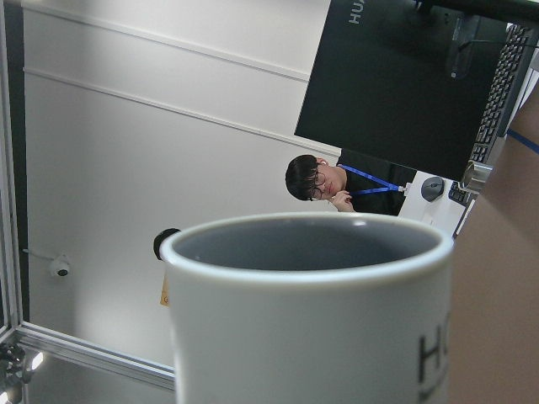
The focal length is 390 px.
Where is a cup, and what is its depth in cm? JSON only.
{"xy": [318, 307], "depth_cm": 8.7}
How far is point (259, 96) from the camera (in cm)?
258.8
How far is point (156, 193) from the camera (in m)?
2.92
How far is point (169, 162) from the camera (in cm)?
281.7
